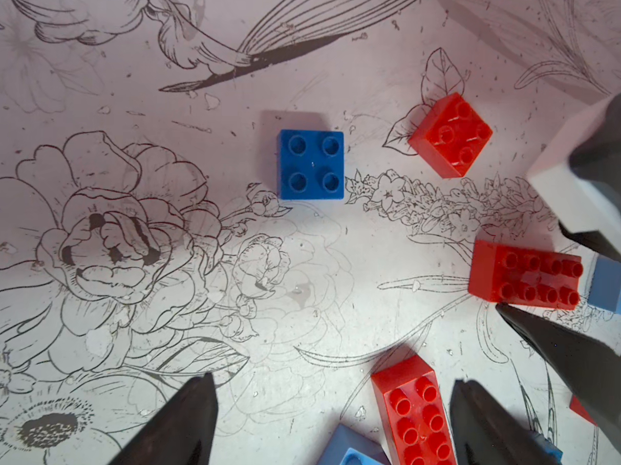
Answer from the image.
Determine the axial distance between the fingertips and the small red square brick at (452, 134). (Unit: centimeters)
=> The small red square brick at (452, 134): 11.5 cm.
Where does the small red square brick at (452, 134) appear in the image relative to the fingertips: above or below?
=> The small red square brick at (452, 134) appears above the fingertips in the image.
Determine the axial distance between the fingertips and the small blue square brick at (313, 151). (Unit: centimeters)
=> The small blue square brick at (313, 151): 9.7 cm.
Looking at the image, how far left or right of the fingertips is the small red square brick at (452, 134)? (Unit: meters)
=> 0.061 m to the right, roughly.
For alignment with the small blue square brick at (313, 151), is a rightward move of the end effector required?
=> no
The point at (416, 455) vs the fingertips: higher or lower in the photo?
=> The point at (416, 455) is lower in the photo.
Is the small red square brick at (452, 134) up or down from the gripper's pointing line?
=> Move the gripper up.
